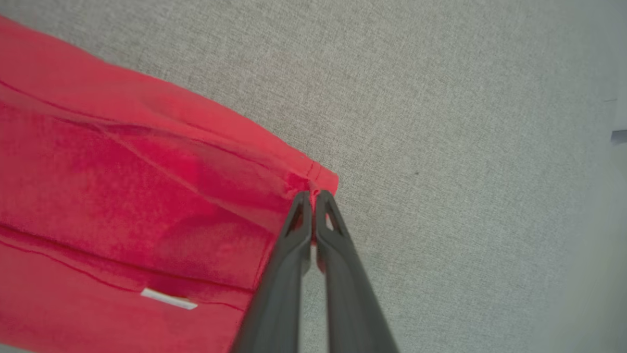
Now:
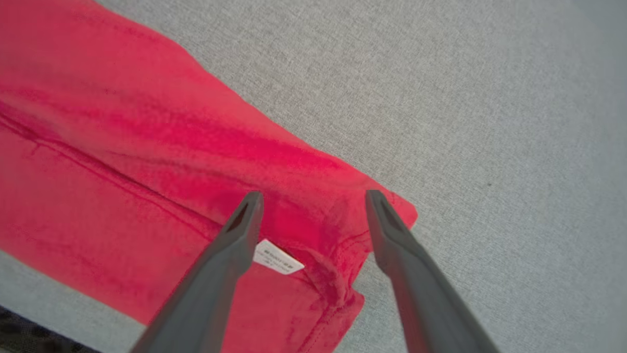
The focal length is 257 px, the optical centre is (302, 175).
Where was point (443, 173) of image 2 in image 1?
[364, 170]
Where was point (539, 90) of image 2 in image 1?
[473, 59]
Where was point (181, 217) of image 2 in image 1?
[73, 264]
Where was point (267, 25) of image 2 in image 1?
[130, 35]
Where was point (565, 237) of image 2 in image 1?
[507, 212]
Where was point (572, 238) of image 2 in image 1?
[515, 211]
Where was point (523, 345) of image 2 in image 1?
[467, 321]
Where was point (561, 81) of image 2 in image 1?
[500, 44]
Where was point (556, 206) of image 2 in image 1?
[495, 182]
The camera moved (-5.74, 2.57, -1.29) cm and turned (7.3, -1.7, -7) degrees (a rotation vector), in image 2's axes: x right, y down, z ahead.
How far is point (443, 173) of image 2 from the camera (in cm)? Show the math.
Same point in image 1: (364, 170)
Lens distortion: small
Without the rotation = (364, 170) rotated by (-7.3, 1.7, 7) degrees = (371, 211)
Disparity in x = 371 − 443 = -72 px
Pixels from centre = 371 − 302 = 69 px
Depth = (focal length × move right − pixels from centre × move ahead) ÷ disparity = (257 × (-5.74) − 69 × (-1.29)) ÷ (-72) = (-1475.18 − (-89.01)) ÷ (-72) = -1386.17 ÷ (-72) = 19.3 cm
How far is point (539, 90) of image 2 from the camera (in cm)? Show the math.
Same point in image 1: (473, 59)
Lens distortion: too large to triangulate
Estimated depth ≈ 21.8 cm
